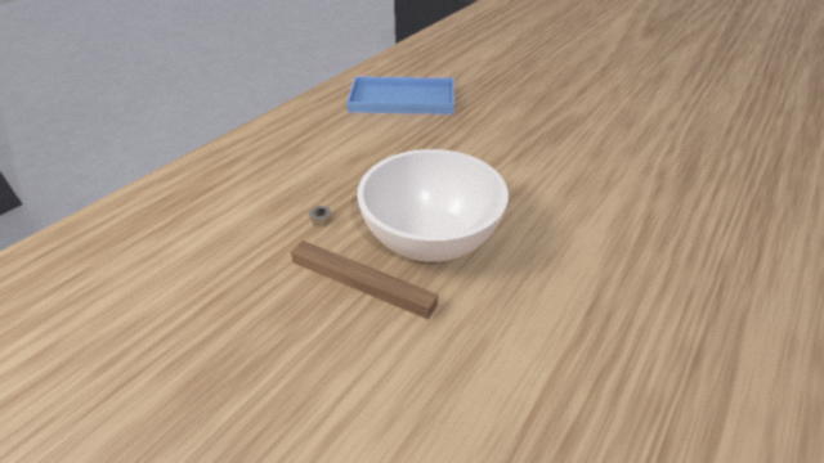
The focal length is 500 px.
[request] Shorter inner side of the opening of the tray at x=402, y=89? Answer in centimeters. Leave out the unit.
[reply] 4.7
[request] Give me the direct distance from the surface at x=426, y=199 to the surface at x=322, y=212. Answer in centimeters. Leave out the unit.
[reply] 6.8
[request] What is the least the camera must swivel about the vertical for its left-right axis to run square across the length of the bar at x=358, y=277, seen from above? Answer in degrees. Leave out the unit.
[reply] 61
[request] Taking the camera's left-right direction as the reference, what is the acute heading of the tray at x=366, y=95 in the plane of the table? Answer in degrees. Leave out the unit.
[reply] 3
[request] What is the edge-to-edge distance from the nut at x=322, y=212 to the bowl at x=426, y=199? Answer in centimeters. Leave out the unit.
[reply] 2.9
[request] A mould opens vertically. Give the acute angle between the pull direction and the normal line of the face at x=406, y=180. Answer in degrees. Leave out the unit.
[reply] 64
